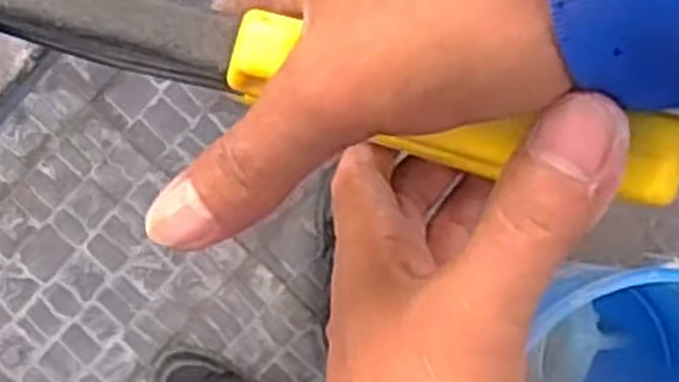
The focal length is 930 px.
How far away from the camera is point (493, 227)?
211 millimetres

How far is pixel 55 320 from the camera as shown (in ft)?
4.157

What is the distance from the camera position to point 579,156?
0.203 metres

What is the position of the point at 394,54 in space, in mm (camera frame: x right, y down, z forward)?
(10, -27, 190)

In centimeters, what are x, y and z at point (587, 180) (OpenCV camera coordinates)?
(5.1, -0.2, 20.4)

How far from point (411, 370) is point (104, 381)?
3.720ft

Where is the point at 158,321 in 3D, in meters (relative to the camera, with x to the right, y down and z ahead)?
(-0.257, 0.185, 1.285)

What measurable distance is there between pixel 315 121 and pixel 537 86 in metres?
0.044

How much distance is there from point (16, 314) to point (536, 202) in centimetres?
117.8

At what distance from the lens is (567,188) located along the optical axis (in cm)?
20.5

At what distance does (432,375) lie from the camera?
8.49 inches

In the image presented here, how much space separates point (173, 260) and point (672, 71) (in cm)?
113.5

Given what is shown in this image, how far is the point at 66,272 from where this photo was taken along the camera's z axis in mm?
1264

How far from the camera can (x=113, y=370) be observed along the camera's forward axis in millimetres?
1277

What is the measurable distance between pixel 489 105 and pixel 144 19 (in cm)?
9.1

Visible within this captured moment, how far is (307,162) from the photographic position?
207 mm

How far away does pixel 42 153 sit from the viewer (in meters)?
1.249

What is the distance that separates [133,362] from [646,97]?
1.160 meters
